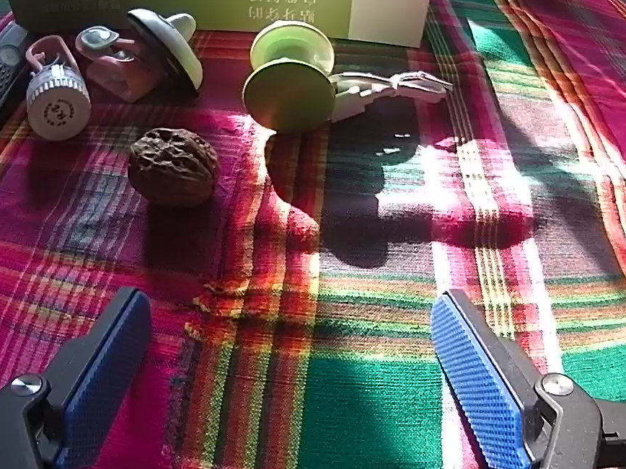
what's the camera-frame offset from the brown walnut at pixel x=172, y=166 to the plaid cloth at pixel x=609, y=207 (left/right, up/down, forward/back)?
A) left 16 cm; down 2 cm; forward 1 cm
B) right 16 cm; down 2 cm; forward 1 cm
B
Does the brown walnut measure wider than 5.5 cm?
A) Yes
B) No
B
